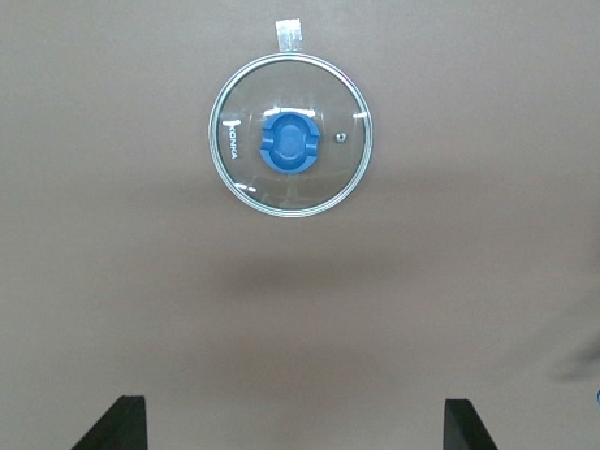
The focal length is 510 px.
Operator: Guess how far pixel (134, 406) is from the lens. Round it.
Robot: 15 cm from the camera.
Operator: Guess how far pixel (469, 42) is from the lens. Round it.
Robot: 50 cm from the camera.
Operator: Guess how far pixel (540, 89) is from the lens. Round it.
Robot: 51 cm from the camera.
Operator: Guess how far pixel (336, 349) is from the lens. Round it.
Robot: 60 cm from the camera.
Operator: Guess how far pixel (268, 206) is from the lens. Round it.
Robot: 55 cm from the camera.
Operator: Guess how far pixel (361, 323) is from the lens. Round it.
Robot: 59 cm from the camera.
